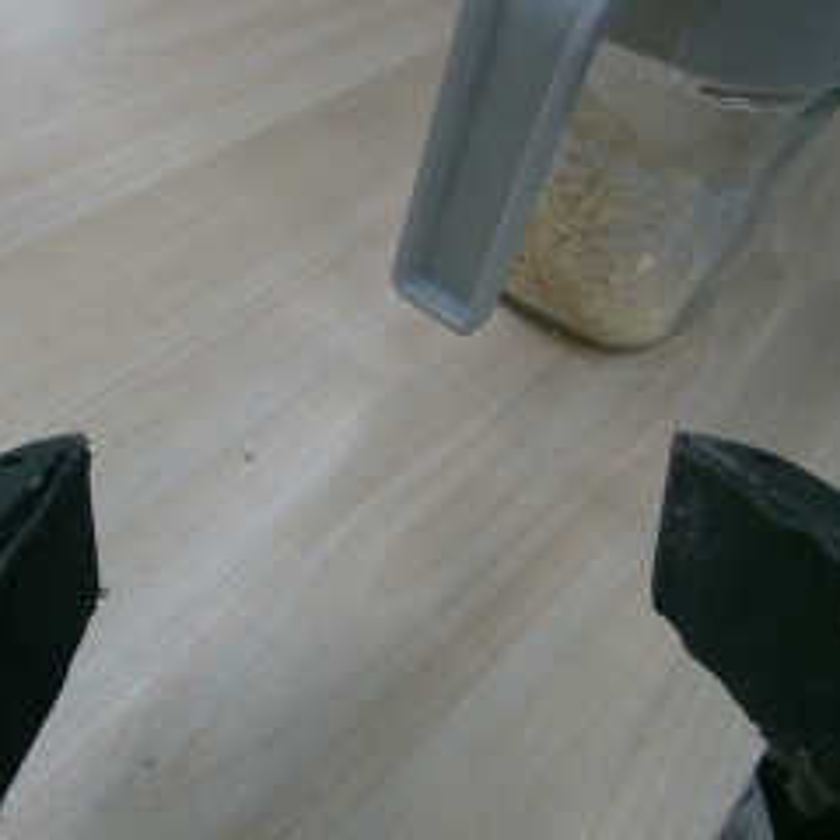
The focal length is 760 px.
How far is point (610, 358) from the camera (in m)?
0.184
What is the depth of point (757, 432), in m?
0.174
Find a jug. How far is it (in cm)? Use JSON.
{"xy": [589, 183], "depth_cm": 15.4}
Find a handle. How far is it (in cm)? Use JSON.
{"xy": [523, 40], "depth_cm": 11.7}
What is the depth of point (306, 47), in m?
0.263
